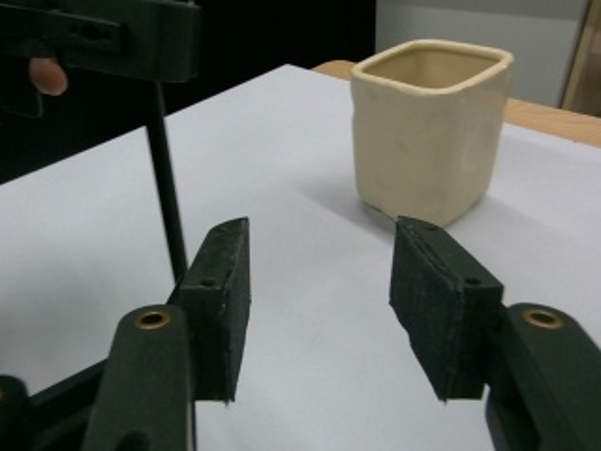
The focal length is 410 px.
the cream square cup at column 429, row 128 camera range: 237 mm
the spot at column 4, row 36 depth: 117 mm
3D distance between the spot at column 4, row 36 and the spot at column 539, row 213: 321 mm
